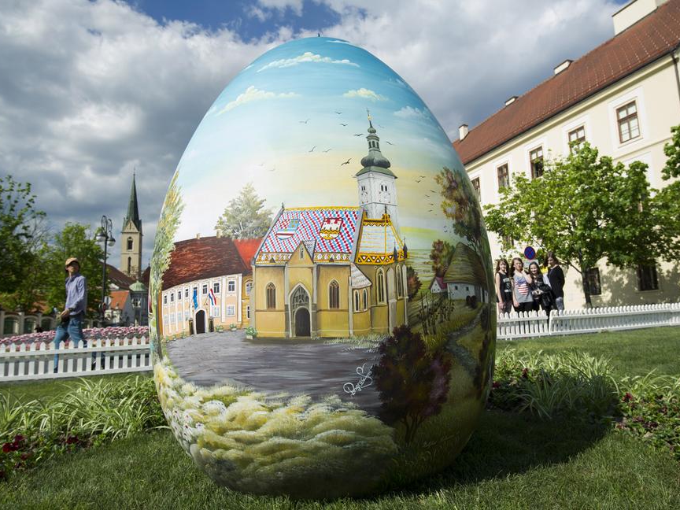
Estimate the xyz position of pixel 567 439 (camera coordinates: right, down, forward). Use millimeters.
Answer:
(2163, 1757, 4333)

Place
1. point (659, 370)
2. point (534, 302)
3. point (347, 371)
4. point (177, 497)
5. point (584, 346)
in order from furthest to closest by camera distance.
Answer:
point (534, 302)
point (584, 346)
point (659, 370)
point (177, 497)
point (347, 371)

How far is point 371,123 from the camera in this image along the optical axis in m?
3.01

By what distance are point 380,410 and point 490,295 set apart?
1.26 metres

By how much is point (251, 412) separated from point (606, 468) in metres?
2.88

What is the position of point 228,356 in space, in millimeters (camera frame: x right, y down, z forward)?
(-681, 623, 2803)

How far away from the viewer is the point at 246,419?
274cm

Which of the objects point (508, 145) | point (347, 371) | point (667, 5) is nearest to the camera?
point (347, 371)

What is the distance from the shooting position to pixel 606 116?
30605mm

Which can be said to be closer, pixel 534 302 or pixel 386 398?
pixel 386 398

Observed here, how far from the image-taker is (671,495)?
3.17m

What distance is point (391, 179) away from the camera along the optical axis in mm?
2890

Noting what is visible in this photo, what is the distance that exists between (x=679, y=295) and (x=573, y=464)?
28.1 metres

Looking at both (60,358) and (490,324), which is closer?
(490,324)

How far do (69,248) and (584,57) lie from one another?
174 ft

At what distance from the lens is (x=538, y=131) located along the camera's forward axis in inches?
1417

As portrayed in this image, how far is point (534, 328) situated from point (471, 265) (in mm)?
13177

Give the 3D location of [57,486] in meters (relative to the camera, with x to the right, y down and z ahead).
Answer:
(-2.34, 1.92, 3.82)

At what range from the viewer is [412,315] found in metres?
2.78

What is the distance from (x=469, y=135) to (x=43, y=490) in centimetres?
5167

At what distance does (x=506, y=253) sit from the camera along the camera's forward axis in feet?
112

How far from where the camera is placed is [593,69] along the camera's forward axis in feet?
110
